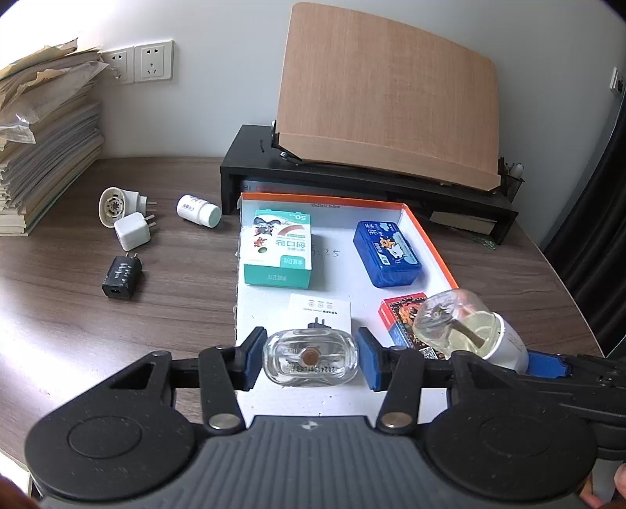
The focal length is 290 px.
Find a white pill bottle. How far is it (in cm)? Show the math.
Pixel: (194, 209)
Edge pixels: (194, 222), (203, 199)
Apparent span = √((203 - 194)² + (222 - 199)²) = 25 px
Physical span ≈ 3.2 cm
Depth = focal length · physical span / apparent span = 290 · 3.2 / 25 = 37.1 cm
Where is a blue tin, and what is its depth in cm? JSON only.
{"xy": [387, 257], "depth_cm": 32.8}
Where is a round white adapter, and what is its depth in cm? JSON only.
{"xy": [118, 204], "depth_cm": 33.2}
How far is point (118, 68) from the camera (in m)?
0.38
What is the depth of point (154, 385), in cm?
7.2
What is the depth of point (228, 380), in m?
0.08
